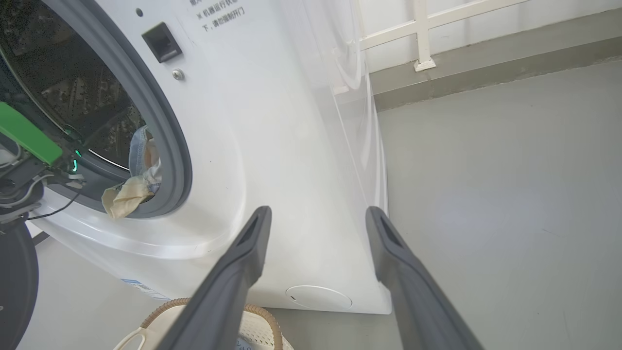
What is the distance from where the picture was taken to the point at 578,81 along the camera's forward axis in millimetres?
571

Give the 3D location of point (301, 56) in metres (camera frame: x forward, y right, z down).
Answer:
(0.126, -0.005, -0.062)

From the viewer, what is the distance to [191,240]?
0.330m

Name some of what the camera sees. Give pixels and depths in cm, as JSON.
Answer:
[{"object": "grey gasket", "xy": [169, 146], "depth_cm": 21.4}]

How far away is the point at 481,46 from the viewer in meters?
0.773

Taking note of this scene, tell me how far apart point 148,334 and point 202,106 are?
416mm

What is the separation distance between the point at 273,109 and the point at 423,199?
1.464 ft

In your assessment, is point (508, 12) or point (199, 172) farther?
point (508, 12)

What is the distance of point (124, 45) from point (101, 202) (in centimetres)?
25.9

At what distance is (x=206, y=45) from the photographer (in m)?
0.127

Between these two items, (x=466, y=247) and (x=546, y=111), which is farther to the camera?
(x=546, y=111)

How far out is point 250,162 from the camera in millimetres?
181

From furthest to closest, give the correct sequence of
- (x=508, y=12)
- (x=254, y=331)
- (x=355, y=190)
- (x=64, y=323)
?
(x=508, y=12)
(x=64, y=323)
(x=254, y=331)
(x=355, y=190)

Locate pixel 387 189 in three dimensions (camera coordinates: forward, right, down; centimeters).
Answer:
(54.5, 17.3, 3.3)

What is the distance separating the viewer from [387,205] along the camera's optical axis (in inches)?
19.06

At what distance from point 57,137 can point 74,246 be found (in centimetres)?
19.4

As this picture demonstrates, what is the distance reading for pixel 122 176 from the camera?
1.210 feet

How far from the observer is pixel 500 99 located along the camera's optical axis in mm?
629
